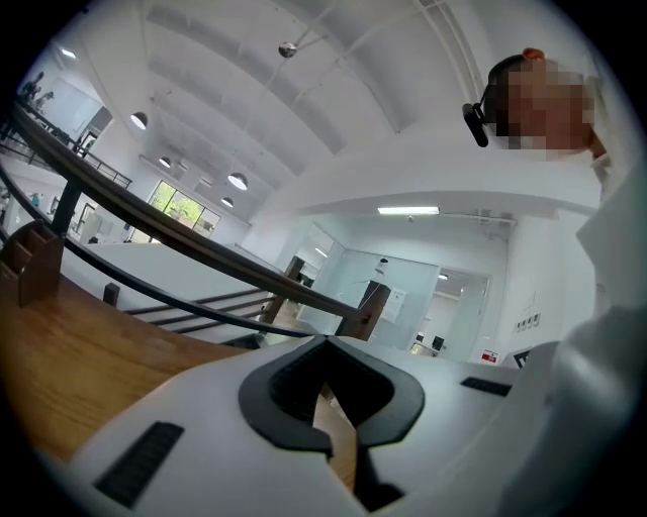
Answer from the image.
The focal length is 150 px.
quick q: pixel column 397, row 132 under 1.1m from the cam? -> no
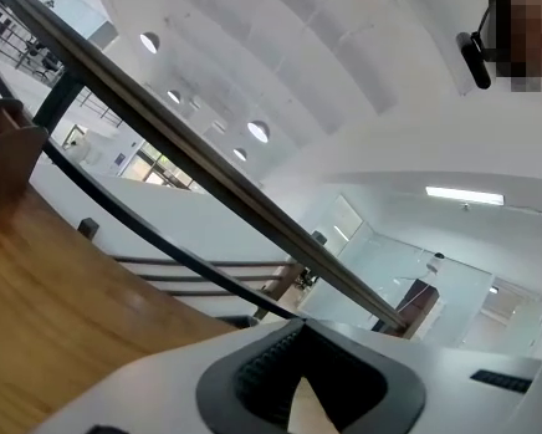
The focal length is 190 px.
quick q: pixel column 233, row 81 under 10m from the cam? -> yes
